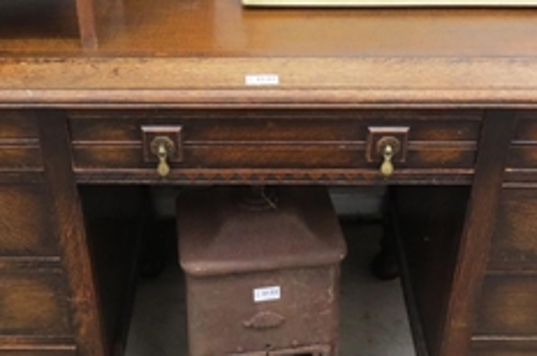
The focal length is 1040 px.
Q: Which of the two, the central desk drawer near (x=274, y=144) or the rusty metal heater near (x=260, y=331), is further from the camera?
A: rusty metal heater
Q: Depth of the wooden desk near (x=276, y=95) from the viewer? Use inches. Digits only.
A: 50.7
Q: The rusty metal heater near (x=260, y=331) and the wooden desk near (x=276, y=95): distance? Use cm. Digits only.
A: 44.0
